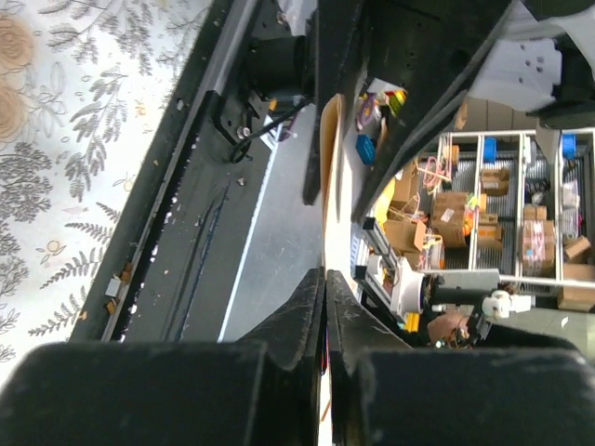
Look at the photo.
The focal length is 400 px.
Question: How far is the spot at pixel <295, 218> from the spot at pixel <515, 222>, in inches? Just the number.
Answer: 142.3

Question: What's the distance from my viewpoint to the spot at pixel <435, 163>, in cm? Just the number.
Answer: 409.7

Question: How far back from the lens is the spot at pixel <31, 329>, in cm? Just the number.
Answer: 26.7

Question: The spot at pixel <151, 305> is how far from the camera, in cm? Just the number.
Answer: 35.2

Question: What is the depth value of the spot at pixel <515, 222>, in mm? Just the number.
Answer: 3561

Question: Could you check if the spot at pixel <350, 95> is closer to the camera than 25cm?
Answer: Yes.

